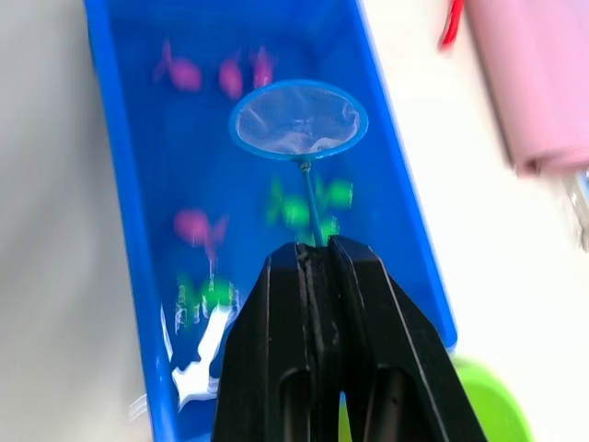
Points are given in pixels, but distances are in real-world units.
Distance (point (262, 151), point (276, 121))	1.8 centimetres
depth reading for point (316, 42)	30.5 centimetres
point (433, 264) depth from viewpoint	24.3 centimetres
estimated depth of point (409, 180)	25.2 centimetres
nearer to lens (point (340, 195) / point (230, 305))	Point (230, 305)
